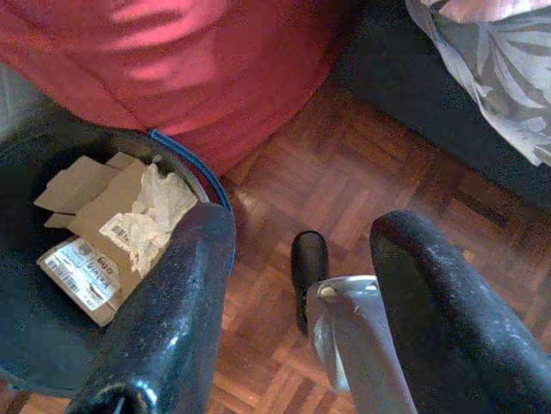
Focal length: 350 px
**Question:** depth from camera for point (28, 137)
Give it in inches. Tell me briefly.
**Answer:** Seen from the camera, point (28, 137) lies at a depth of 14.9 inches.

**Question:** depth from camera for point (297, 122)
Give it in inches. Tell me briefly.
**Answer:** Seen from the camera, point (297, 122) lies at a depth of 26.7 inches.

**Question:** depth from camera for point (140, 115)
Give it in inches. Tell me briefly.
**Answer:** Seen from the camera, point (140, 115) lies at a depth of 13.0 inches.

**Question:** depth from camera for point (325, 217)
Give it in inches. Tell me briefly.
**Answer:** Seen from the camera, point (325, 217) lies at a depth of 26.6 inches.

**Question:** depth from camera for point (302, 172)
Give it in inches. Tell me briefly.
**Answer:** Seen from the camera, point (302, 172) lies at a depth of 26.7 inches.

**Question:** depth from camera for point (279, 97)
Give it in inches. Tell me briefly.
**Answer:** Seen from the camera, point (279, 97) lies at a depth of 20.3 inches.

